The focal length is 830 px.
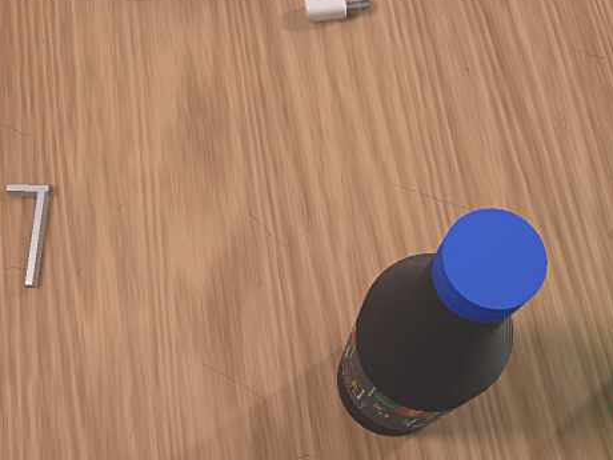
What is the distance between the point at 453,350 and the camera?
0.283 meters

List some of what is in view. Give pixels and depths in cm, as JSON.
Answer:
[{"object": "plug", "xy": [335, 4], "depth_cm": 51.5}, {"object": "bottle", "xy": [440, 324], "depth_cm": 26.6}, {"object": "hex key", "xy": [36, 226], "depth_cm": 47.0}]

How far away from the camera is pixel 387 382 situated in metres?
0.315

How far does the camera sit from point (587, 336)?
1.528 ft

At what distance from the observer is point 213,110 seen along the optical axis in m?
0.504

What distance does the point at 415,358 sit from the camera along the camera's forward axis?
29.5 cm

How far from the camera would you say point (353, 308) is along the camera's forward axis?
46.7 cm

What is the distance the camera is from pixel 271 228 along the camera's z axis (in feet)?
1.576
